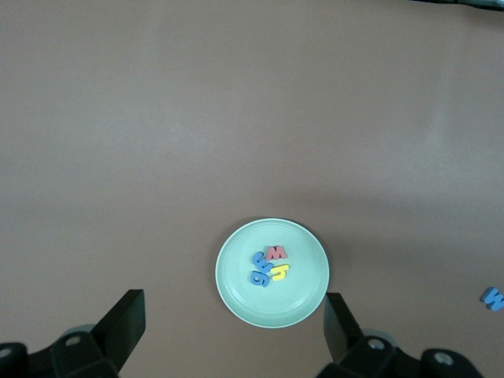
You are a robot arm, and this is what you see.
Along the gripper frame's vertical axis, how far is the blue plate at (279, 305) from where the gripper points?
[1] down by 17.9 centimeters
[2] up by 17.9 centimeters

1

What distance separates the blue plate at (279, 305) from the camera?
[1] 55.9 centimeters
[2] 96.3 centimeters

1

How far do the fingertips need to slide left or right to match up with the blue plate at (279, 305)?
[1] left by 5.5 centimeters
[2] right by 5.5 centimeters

2

